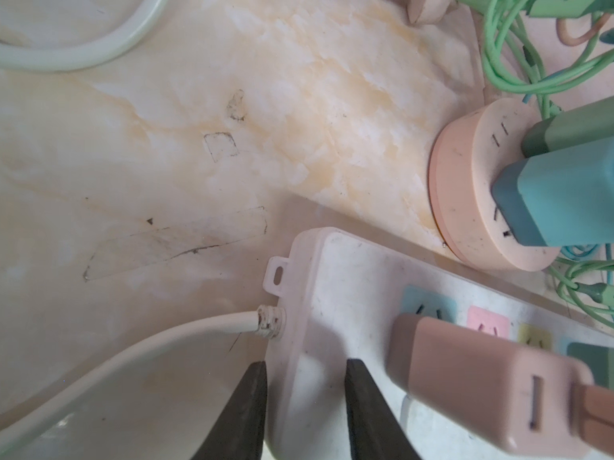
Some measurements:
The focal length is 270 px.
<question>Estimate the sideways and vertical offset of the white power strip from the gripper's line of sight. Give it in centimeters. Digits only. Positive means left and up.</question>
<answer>[-1.7, +2.3]</answer>
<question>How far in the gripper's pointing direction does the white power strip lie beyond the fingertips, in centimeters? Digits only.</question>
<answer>2.0</answer>
